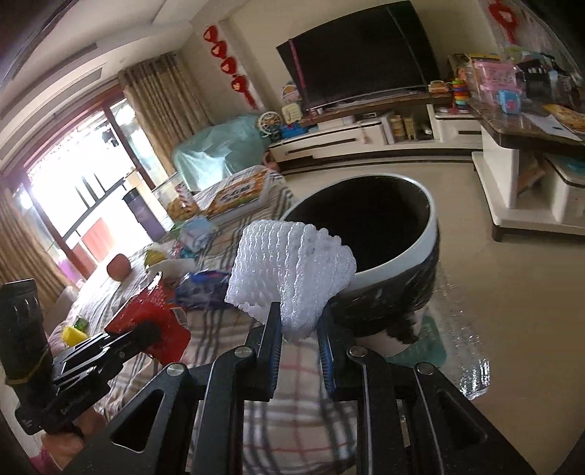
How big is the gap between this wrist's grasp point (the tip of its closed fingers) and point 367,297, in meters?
0.076

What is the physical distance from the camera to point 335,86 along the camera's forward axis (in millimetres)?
1390

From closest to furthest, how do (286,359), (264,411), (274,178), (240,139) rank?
(264,411), (286,359), (274,178), (240,139)

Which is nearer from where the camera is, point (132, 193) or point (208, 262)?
point (208, 262)

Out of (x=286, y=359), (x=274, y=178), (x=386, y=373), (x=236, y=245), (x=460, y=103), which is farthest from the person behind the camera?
(x=460, y=103)

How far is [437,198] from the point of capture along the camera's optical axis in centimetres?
97.6

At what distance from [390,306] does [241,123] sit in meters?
2.291

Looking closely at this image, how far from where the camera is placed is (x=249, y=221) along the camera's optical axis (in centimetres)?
40.0

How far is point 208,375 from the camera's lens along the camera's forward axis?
6.9 cm

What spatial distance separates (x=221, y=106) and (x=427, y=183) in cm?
247.8

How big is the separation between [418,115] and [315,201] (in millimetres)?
1524

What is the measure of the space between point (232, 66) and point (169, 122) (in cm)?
99.7

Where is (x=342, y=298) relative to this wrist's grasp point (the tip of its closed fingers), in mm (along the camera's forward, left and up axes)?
(60, -38, -5)

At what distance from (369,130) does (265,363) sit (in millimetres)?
1689

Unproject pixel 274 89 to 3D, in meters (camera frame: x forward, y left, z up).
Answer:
(1.829, 0.225, 1.615)

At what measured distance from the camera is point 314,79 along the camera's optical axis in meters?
1.408

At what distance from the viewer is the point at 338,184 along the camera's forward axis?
32.3 cm

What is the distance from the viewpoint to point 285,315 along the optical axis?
11.4 centimetres

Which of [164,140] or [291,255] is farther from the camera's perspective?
[164,140]

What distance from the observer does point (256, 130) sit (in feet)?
6.345

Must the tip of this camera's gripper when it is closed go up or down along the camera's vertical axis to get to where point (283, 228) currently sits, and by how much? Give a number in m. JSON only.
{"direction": "up", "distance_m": 0.050}

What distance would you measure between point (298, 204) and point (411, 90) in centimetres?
156.3

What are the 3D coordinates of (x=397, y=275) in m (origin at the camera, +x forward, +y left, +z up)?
(0.175, -0.084, -0.021)

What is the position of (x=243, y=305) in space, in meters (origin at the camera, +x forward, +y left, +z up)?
(0.134, 0.033, -0.034)

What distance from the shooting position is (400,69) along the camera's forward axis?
103.3cm

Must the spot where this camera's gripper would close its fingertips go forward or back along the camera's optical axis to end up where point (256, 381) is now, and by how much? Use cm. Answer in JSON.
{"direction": "back", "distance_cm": 6.2}

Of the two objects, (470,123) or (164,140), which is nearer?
(470,123)
